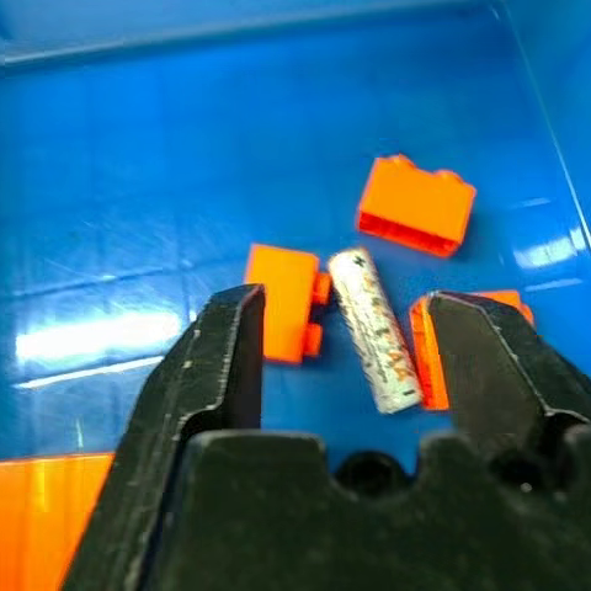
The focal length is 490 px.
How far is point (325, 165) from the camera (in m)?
0.16
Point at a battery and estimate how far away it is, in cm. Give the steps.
Location: (378, 341)
Edge pixels: (345, 250), (402, 407)
Size in the image = √((402 − 345)² + (407 − 250)²) = 167 px
Real size ≈ 4.6 cm
Distance from the camera = focal length × real size ÷ size in the image = 490 × 4.6 ÷ 167 = 13.5 cm
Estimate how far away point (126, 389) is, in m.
0.14
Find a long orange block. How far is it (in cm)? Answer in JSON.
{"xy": [9, 517], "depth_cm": 9.8}
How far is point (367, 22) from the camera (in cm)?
17.3
